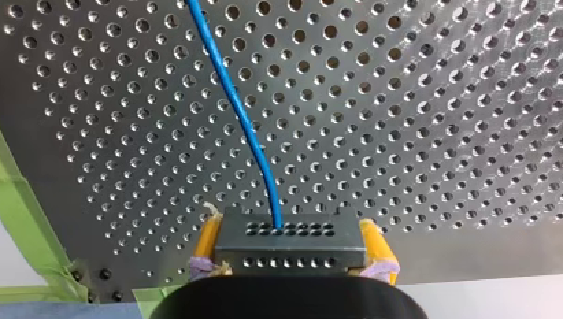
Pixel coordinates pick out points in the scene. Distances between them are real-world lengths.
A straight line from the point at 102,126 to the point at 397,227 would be 24.6 centimetres long.
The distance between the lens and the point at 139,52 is 27.7 centimetres.
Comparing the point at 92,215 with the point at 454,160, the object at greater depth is the point at 92,215.
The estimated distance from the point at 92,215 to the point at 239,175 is 13.4 centimetres.
